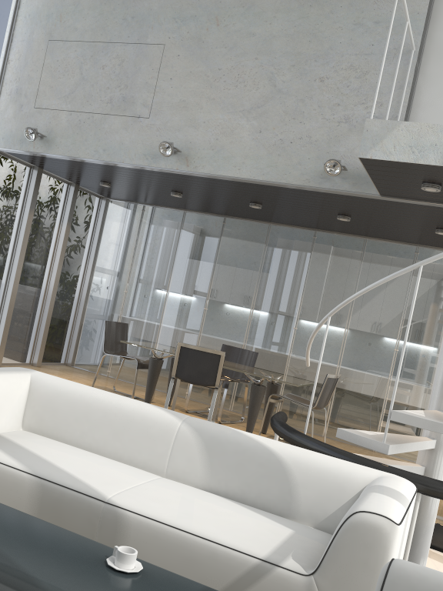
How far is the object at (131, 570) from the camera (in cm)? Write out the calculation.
Edge pixels: (105, 562), (143, 568)
Actual size ≈ 13.6 cm
Size in pixels = sqrt((143 - 105)^2 + (568 - 562)^2) = 38 px
Focal length ≈ 680 px
Depth = focal length * actual size / size in pixels = 680 * 13.6 / 38 = 243.4 cm
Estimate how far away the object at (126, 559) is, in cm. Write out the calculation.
Edge pixels: (112, 554), (137, 554)
Actual size ≈ 8.9 cm
Size in pixels = 137 - 112 = 25 px
Depth = focal length * actual size / size in pixels = 680 * 8.9 / 25 = 242.1 cm
